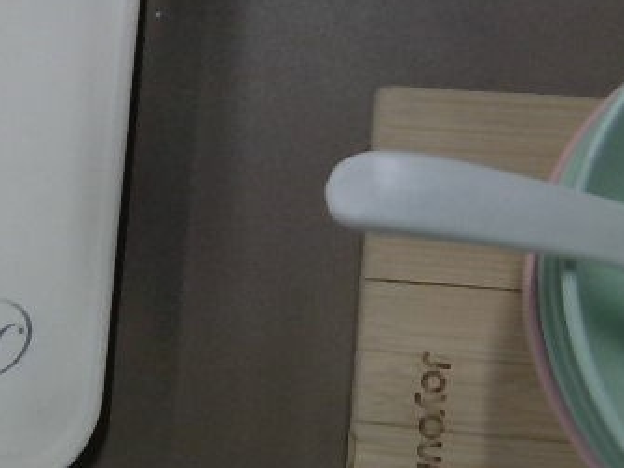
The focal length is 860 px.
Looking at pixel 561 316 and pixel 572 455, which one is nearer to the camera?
pixel 561 316

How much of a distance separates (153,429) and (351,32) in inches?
5.98

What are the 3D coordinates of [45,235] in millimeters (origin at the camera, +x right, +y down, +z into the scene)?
(-93, 1, 294)

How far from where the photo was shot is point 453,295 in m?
0.278

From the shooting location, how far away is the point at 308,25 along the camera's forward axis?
0.991ft

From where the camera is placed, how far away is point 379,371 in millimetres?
276

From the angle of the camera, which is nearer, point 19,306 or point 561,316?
point 561,316

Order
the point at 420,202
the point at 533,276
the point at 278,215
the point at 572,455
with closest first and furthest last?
the point at 420,202
the point at 533,276
the point at 572,455
the point at 278,215

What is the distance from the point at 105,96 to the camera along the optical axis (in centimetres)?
29.9

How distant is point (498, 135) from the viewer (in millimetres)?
283

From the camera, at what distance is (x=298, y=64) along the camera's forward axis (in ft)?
0.986

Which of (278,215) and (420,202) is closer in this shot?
(420,202)

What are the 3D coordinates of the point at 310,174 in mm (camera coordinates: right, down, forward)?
(-1, -20, 296)

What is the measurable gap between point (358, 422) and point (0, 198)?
14.5cm

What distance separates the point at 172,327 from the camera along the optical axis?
0.290 m

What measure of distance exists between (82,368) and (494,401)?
0.135 m

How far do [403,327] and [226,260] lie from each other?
6.3 cm

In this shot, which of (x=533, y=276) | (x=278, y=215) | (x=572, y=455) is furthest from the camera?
(x=278, y=215)

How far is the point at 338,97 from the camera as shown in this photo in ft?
0.980

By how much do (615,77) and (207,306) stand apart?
157 mm

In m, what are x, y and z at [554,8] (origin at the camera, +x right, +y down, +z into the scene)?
(0.082, -0.077, 0.302)

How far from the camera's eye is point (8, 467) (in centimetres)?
28.2

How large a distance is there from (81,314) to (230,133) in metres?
0.081
